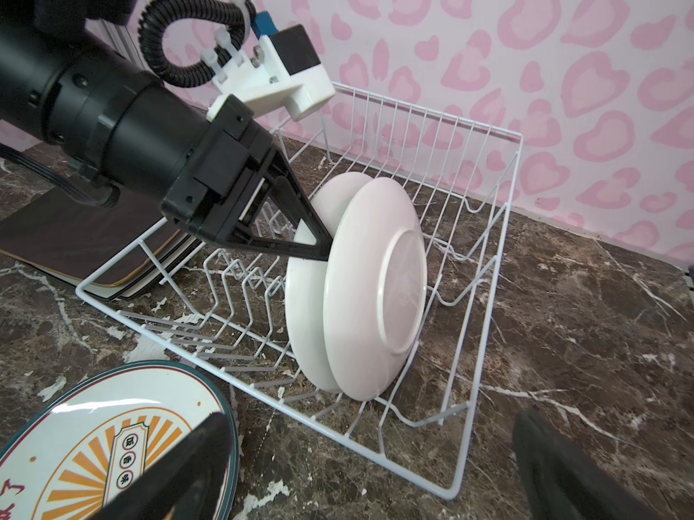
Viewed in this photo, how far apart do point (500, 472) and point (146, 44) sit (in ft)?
1.335

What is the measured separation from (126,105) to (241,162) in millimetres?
56

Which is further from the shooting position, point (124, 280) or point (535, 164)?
point (535, 164)

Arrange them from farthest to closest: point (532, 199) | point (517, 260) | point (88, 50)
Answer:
point (532, 199) > point (517, 260) > point (88, 50)

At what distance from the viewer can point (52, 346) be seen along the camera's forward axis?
0.356m

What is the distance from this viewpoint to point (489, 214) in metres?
0.484

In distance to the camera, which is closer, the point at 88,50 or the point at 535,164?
the point at 88,50

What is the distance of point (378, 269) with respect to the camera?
0.227 m

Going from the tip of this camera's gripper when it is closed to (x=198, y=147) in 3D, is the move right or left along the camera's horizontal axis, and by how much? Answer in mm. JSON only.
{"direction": "left", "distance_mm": 80}

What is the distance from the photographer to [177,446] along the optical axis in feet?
0.263

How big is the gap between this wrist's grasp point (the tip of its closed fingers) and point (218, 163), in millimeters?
136

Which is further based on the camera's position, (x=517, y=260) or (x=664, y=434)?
(x=517, y=260)

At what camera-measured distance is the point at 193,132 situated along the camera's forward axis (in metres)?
0.164

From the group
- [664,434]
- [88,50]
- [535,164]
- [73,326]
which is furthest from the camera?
[535,164]

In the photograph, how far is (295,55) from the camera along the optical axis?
192 millimetres

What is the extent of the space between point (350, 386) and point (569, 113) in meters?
0.463

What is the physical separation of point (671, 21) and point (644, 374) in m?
0.384

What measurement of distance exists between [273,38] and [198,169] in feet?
0.317

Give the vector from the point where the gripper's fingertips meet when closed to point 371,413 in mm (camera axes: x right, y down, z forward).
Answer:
(21, 102, 212)

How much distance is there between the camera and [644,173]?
39.6 cm

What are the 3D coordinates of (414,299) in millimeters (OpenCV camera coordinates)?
(69, 37, 285)

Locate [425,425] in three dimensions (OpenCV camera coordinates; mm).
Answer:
(84, 163, 299)

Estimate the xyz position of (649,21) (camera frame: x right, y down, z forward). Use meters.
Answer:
(0.348, -0.258, 0.306)

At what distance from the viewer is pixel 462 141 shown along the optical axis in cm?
49.0

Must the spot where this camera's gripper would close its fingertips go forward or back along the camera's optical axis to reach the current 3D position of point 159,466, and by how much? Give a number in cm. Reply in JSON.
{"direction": "back", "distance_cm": 2.0}

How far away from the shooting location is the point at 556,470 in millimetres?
67

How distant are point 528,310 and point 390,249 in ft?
0.864
